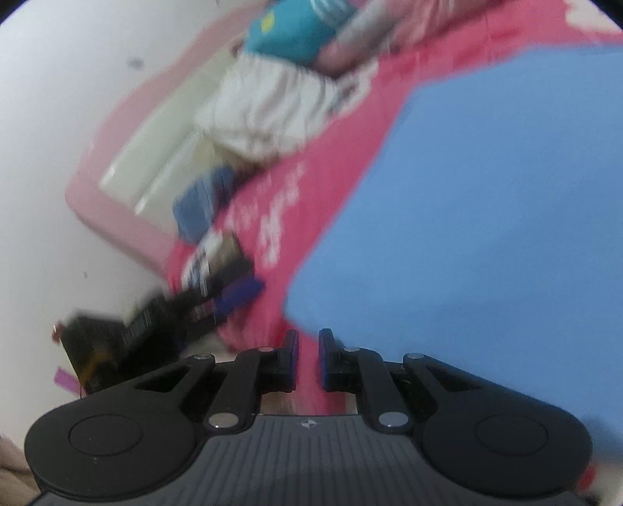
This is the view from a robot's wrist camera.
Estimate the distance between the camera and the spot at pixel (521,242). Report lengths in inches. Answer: roughly 4.2 inches
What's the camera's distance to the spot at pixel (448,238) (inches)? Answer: roughly 5.6 inches
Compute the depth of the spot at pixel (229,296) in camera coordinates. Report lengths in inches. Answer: roughly 10.7 inches
